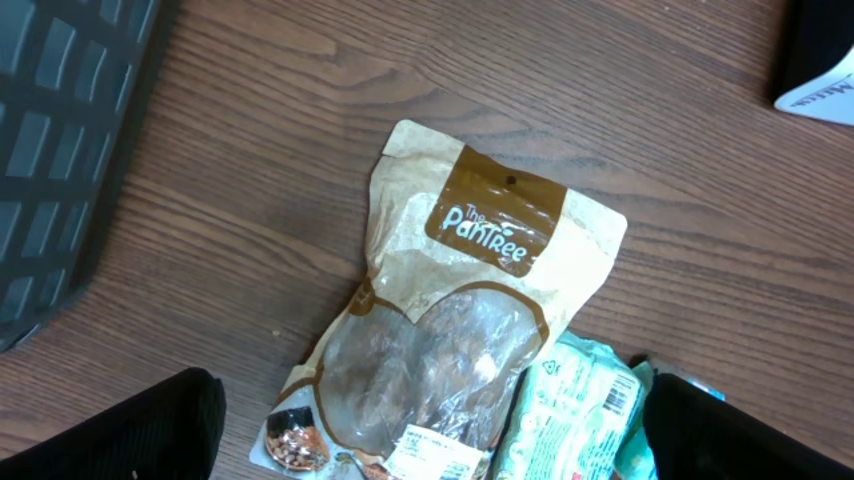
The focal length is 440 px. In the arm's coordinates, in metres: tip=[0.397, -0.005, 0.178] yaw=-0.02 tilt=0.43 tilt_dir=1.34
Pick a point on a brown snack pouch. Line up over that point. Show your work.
Brown snack pouch: at (441, 320)
Going straight down, the gripper lands at: (401, 292)
Error right in the picture ≈ 0.022 m
Error up in the picture ≈ -0.017 m
Picture right, in the arm's axes = (cos(yaw), sin(yaw)) = (cos(-0.02), sin(-0.02)) = (1.000, -0.020)
Picture up, in the arm's axes = (-sin(yaw), cos(yaw)) = (0.020, 1.000)
Move = error right · picture right + error up · picture up = 0.022 · (1.000, -0.020) + (-0.017) · (0.020, 1.000) = (0.022, -0.017) m
New position = tip + move = (0.397, -0.005) + (0.022, -0.017) = (0.419, -0.022) m
Length of the move = √(0.022² + (-0.017)²) = 0.028 m
Lined up already (within 0.02 m)? 0.028 ≥ 0.02, so no
